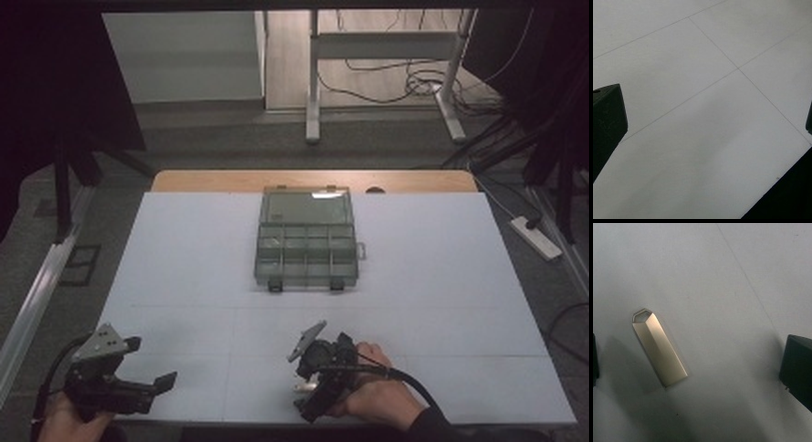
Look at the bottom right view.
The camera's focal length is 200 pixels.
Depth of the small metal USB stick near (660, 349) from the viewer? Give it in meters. ~0.095 meters
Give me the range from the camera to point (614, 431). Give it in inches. ~3.6 inches
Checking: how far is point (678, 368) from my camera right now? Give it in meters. ~0.097 meters
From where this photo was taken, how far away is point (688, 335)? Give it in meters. ~0.100 meters
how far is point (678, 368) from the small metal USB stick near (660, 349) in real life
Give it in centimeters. ~1.3 centimeters
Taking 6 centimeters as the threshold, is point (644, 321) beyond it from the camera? yes
